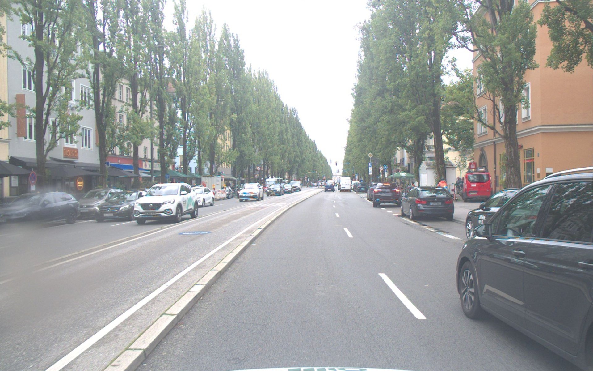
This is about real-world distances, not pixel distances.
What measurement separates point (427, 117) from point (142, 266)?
3321 cm

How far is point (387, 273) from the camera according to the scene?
28.2ft

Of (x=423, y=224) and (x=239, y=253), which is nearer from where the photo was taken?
(x=239, y=253)

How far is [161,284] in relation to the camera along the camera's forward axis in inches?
286

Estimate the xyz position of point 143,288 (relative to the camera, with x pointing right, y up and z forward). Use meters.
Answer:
(-2.24, -1.43, 7.07)

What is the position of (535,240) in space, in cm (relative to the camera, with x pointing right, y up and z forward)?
(212, -50, 451)

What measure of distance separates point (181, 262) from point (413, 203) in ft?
47.4

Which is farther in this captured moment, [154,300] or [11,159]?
[11,159]

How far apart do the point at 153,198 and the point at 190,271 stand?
547 inches

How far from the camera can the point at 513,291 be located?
15.4ft

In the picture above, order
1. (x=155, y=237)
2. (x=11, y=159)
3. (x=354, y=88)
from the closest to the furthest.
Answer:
(x=155, y=237) < (x=11, y=159) < (x=354, y=88)

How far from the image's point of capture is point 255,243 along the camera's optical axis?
12617mm

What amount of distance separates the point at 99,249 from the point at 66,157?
34923 millimetres

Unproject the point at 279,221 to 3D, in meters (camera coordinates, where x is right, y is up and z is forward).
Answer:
(-0.86, -1.48, 19.84)

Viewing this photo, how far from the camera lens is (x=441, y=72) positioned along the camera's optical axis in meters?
36.3

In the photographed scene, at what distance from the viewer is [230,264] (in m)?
9.14

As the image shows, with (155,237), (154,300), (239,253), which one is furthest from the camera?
(155,237)

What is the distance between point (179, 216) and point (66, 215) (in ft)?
19.1

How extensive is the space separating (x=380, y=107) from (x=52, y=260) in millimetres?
34831

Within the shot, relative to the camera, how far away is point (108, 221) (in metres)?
23.9

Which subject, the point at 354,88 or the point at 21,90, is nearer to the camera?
the point at 21,90

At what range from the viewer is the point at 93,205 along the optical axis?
26.5m

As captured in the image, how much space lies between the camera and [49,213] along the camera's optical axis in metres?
21.6
